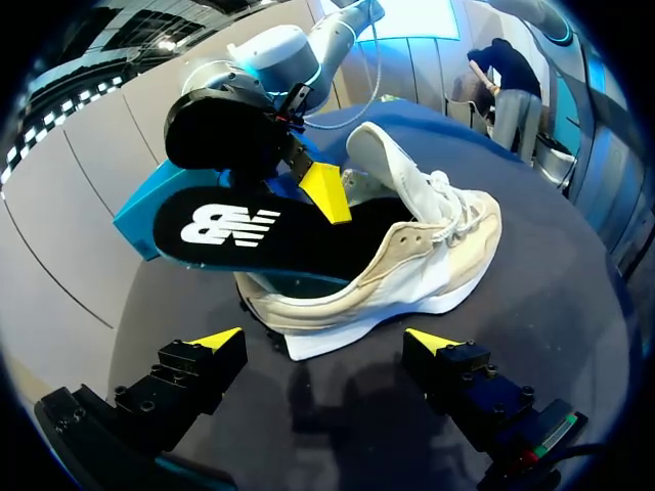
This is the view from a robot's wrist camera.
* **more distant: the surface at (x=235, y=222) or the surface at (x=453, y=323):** the surface at (x=453, y=323)
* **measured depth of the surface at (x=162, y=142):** 163 centimeters
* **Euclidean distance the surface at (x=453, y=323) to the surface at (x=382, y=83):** 212 centimeters
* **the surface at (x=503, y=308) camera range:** 17 centimeters
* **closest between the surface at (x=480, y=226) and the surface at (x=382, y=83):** the surface at (x=480, y=226)
